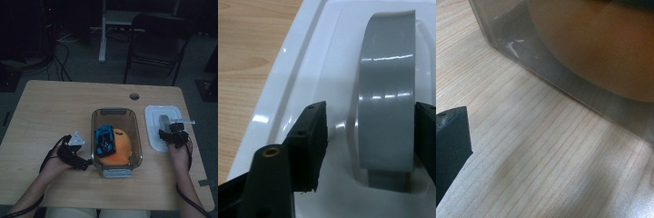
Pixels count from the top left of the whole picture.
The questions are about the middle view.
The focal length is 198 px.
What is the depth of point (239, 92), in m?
0.144
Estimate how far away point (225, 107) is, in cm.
13.8
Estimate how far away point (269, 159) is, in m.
0.063
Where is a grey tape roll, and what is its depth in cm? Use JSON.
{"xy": [387, 113], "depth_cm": 9.4}
